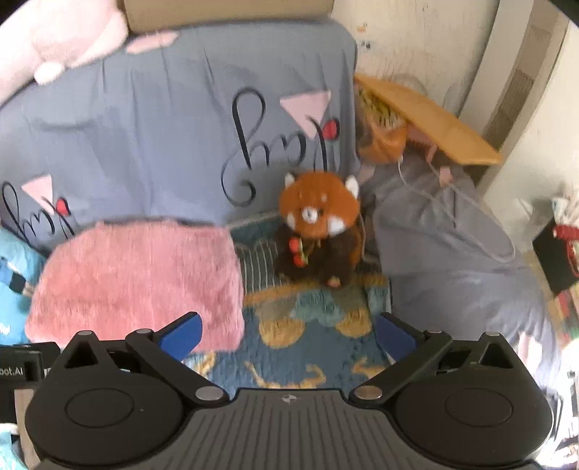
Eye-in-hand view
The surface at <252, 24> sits 326 millimetres from the camera.
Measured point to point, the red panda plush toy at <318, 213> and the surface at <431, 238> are 215 millimetres apart.
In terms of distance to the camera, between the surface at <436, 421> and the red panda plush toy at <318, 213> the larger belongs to the red panda plush toy at <318, 213>.
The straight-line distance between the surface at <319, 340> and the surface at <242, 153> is 396 millimetres.
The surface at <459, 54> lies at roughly 504 millimetres from the camera.
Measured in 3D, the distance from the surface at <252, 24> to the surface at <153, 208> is 407 millimetres.
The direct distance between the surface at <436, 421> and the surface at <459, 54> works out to 901 millimetres.
